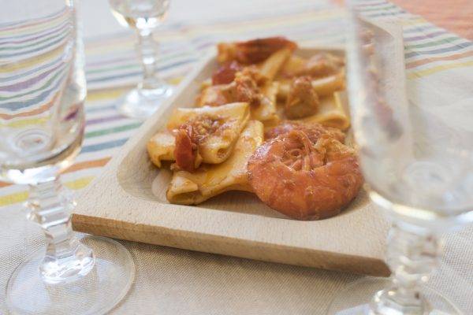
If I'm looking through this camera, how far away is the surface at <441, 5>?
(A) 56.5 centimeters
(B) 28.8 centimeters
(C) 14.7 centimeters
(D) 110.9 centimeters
A
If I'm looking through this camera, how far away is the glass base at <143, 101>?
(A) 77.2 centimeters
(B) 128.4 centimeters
A
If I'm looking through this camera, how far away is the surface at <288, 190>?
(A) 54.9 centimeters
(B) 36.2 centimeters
A
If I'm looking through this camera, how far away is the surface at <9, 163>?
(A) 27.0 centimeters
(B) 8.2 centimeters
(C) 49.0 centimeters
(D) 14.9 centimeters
C
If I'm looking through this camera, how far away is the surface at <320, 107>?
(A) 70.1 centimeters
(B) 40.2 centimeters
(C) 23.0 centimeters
A
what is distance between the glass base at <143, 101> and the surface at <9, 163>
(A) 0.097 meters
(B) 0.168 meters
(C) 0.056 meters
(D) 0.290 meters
D
